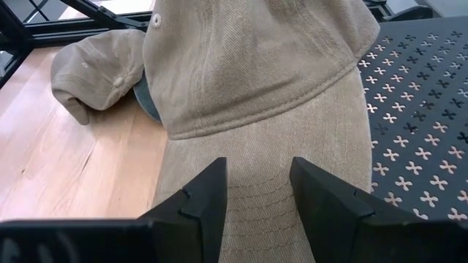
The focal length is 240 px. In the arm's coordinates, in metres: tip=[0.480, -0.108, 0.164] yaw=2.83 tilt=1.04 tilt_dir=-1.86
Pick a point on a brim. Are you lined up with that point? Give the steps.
Brim: at (319, 132)
Spot straight below the gripper: (255, 176)
Error right in the image ≈ 0.034 m
Error up in the image ≈ 0.022 m
Image right, in the arm's axes = (cos(yaw), sin(yaw)) = (cos(2.83), sin(2.83)) = (-0.952, 0.307)
Image up, in the arm's axes = (-sin(yaw), cos(yaw)) = (-0.307, -0.952)
Move = error right · image right + error up · image up = 0.034 · (-0.952, 0.307) + 0.022 · (-0.307, -0.952) = (-0.039, -0.011) m
Target = tip + move = (0.480, -0.108) + (-0.039, -0.011) = (0.441, -0.119) m
Length of the move = √((-0.039)² + (-0.011)²) = 0.041 m
Lined up (within 0.02 m)? 0.041 ≥ 0.02, so no
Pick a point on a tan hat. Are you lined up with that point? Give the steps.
Tan hat: at (96, 70)
Spot straight below the gripper: (255, 176)
Error right in the image ≈ -0.210 m
Error up in the image ≈ 0.219 m
Image right, in the arm's axes = (cos(yaw), sin(yaw)) = (cos(2.83), sin(2.83)) = (-0.952, 0.307)
Image up, in the arm's axes = (-sin(yaw), cos(yaw)) = (-0.307, -0.952)
Move = error right · image right + error up · image up = -0.210 · (-0.952, 0.307) + 0.219 · (-0.307, -0.952) = (0.133, -0.273) m
Target = tip + move = (0.480, -0.108) + (0.133, -0.273) = (0.613, -0.381) m
Length of the move = √(0.133² + (-0.273)²) = 0.304 m
Lined up (within 0.02 m)? 0.304 ≥ 0.02, so no
